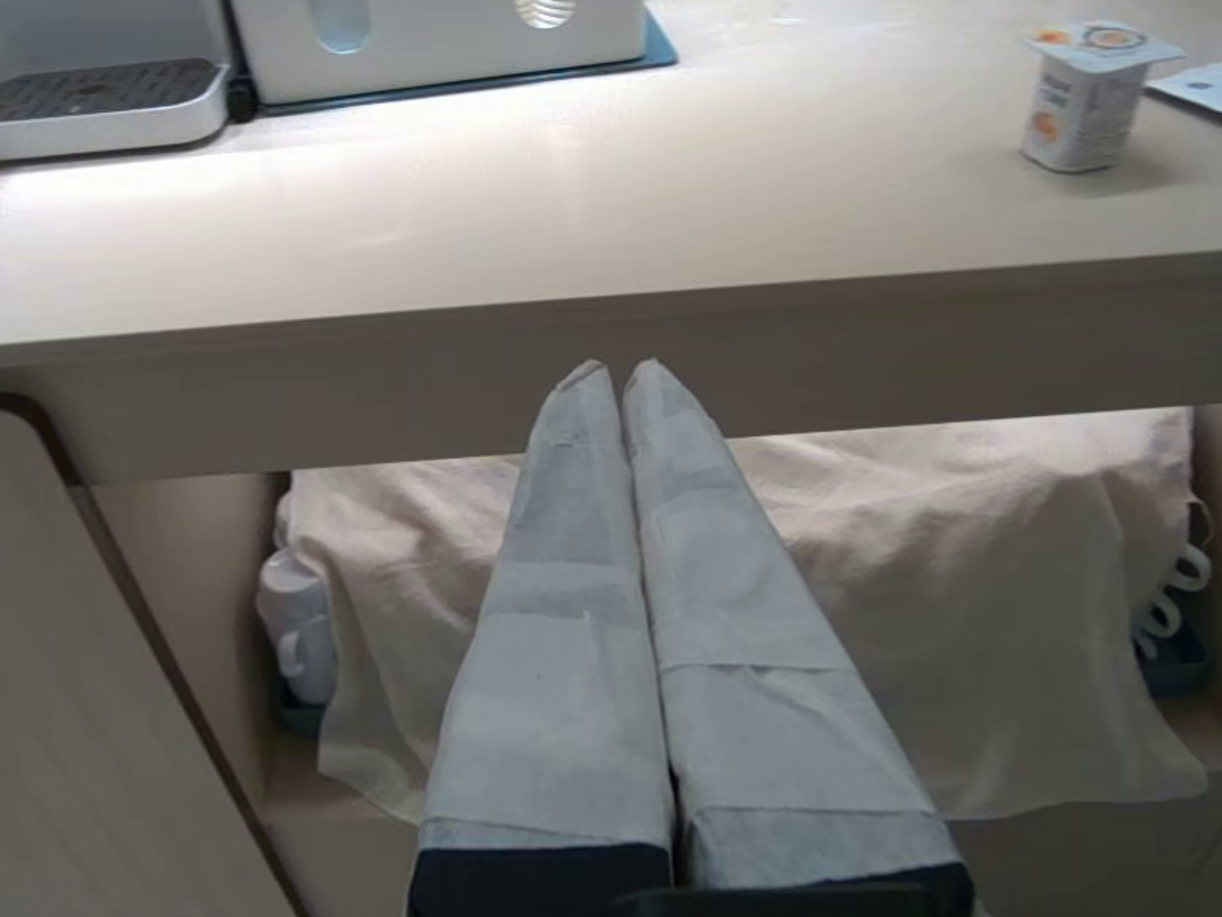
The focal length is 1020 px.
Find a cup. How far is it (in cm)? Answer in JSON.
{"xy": [1085, 96], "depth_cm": 52.8}
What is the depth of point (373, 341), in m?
0.519
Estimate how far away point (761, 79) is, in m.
0.697
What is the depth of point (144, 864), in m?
0.869
